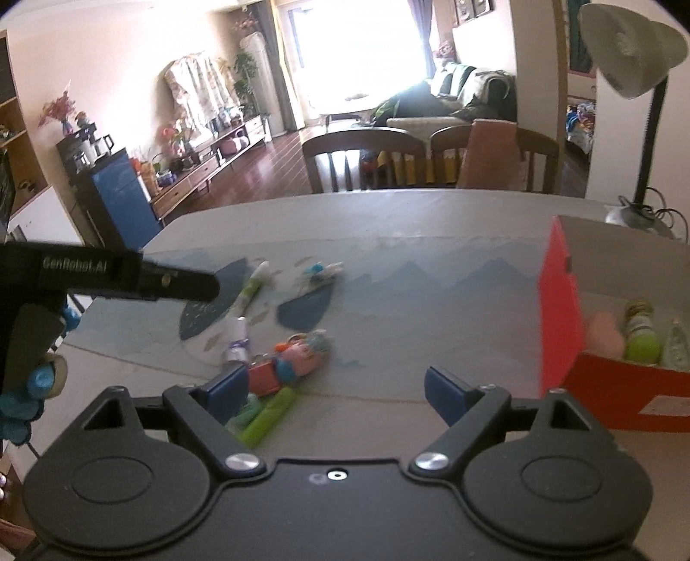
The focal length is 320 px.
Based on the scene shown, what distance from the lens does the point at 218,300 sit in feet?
1.517

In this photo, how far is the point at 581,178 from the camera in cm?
204.2

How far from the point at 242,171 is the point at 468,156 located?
312.7 cm

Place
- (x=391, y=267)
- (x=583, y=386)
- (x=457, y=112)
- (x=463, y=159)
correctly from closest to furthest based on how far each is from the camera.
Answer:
(x=583, y=386) < (x=391, y=267) < (x=463, y=159) < (x=457, y=112)

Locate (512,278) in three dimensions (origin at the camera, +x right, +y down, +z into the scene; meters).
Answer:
(0.228, -0.022, 0.383)

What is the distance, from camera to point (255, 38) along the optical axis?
3.210m

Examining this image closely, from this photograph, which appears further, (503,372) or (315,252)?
(315,252)

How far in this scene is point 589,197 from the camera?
2.794 feet

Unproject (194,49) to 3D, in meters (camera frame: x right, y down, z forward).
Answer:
(-1.675, -2.857, 2.650)

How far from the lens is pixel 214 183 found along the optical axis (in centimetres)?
315.6

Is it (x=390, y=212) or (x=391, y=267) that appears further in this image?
(x=390, y=212)

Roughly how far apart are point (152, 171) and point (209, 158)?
822 millimetres

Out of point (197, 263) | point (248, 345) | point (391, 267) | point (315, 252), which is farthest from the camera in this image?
point (197, 263)

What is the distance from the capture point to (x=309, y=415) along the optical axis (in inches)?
11.74

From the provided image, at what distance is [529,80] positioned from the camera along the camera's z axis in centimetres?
131.2

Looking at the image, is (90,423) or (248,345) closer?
(90,423)

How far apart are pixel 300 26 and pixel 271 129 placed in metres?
1.634

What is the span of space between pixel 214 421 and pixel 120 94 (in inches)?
127.74

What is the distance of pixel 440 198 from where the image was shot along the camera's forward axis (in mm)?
568

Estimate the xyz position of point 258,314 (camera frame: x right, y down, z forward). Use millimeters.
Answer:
(-106, 25, 423)

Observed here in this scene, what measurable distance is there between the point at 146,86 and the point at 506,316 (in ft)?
11.255

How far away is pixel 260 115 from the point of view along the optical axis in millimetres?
3721

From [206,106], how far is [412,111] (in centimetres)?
248.3
